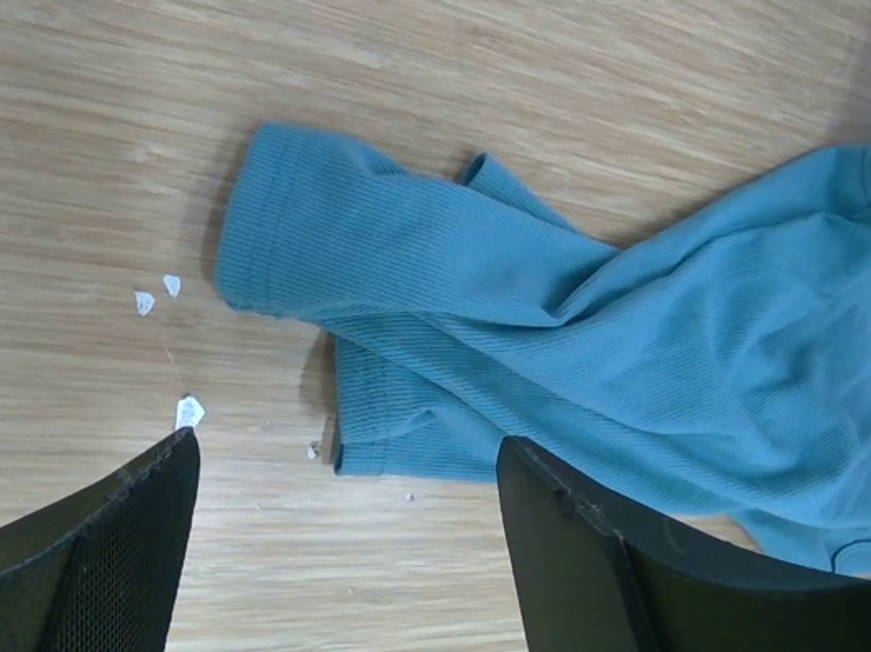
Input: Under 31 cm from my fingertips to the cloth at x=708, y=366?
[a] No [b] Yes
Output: [b] Yes
